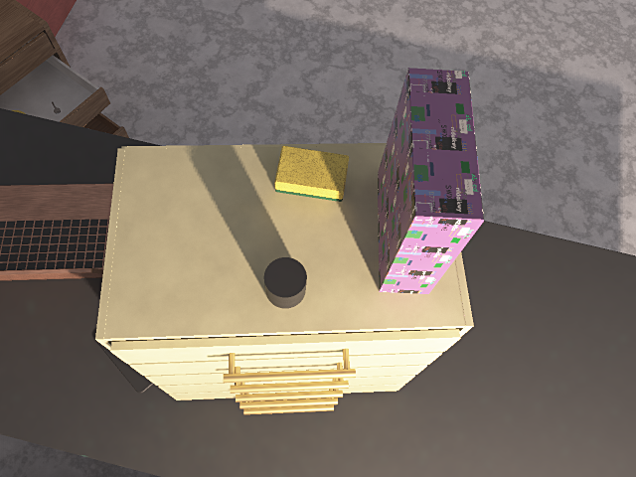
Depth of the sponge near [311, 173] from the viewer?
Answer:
approx. 702 mm
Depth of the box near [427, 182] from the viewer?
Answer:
approx. 492 mm
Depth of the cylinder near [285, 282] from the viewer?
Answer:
approx. 621 mm
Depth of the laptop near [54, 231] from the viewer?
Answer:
approx. 1137 mm
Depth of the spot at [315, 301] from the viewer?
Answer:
approx. 658 mm
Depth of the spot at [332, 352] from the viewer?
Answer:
approx. 697 mm
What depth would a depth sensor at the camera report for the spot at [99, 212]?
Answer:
approx. 1161 mm
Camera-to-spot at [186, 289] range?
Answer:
approx. 655 mm
